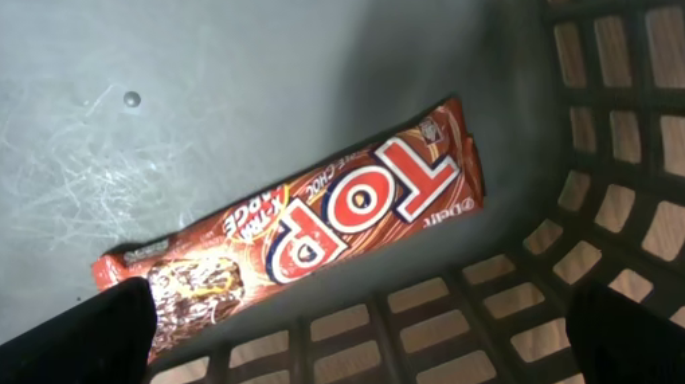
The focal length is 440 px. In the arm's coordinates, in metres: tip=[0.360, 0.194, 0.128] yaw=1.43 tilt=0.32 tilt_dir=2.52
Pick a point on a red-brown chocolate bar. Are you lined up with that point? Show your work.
Red-brown chocolate bar: at (329, 223)
Going straight down, the gripper lands at: (320, 188)
Gap right in the image ≈ 0.004 m
Gap up in the image ≈ -0.015 m
Image right, in the arm's axes = (cos(yaw), sin(yaw)) = (cos(1.43), sin(1.43)) = (0.140, 0.990)
Image up, in the arm's axes = (-sin(yaw), cos(yaw)) = (-0.990, 0.140)
Move = gap right · image right + gap up · image up = 0.004 · (0.140, 0.990) + (-0.015) · (-0.990, 0.140) = (0.015, 0.002) m
Target = tip + move = (0.360, 0.194) + (0.015, 0.002) = (0.375, 0.196) m
Distance to move = √(0.015² + 0.002²) = 0.015 m
Lined up (within 0.02 m)? 0.015 < 0.02, so yes
